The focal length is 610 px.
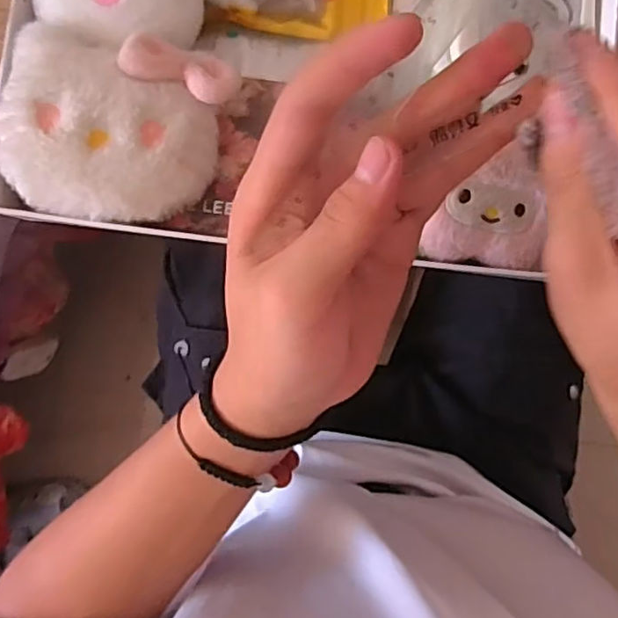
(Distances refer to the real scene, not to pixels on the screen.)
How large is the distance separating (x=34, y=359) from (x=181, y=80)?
713 mm

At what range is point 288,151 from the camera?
0.19m

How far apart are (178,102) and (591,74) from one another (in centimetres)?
19.2

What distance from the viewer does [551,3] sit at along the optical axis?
0.30 meters

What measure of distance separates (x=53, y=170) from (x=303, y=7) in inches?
6.30

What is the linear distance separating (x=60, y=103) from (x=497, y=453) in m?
0.41

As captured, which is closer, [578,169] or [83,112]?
[578,169]

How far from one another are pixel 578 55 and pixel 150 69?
0.643 feet

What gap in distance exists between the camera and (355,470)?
448mm

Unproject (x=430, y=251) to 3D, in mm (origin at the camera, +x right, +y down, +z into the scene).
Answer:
(61, -30, 300)

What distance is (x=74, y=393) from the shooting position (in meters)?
1.12

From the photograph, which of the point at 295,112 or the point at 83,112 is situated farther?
the point at 83,112

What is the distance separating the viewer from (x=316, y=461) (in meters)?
0.45

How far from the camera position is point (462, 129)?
0.20m

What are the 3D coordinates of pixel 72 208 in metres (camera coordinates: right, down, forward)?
(-0.110, -0.050, 0.296)

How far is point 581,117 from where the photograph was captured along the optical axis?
0.18 meters

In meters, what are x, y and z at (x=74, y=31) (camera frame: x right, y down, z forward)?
(-0.114, -0.137, 0.295)

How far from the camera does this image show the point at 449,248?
29.7 cm

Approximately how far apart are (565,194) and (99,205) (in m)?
0.21

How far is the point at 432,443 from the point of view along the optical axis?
53.7 cm
